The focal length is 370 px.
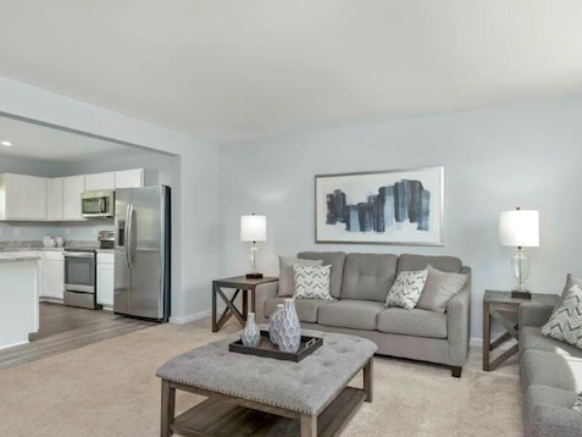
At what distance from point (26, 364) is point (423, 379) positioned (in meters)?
3.36

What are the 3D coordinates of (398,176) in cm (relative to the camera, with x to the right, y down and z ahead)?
(118, -45, 402)

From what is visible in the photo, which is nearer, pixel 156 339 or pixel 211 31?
pixel 211 31

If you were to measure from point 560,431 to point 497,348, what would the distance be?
2.67m

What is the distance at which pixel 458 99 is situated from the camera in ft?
11.2

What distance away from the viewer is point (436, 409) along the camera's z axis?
2.31 m

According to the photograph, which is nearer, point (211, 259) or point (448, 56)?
point (448, 56)

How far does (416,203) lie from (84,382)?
338cm

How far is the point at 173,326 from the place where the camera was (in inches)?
183

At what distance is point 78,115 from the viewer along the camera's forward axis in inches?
146

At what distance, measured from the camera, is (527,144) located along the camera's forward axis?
11.3 ft

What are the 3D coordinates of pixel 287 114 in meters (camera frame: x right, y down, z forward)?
(-0.03, -1.08, 3.95)

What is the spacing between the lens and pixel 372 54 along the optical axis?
259 centimetres

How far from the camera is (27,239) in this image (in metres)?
6.69

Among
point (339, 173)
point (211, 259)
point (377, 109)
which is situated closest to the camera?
point (377, 109)

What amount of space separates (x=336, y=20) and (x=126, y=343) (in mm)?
3558

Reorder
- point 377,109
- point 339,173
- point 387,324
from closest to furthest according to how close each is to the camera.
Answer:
point 387,324 → point 377,109 → point 339,173

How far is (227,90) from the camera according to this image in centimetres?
334

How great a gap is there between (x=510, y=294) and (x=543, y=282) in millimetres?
474

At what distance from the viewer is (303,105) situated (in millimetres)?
3678

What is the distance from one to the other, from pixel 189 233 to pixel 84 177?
2457 millimetres

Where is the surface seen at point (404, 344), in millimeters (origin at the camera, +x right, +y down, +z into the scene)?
(965, 1070, 3062)

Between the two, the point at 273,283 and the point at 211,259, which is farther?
the point at 211,259
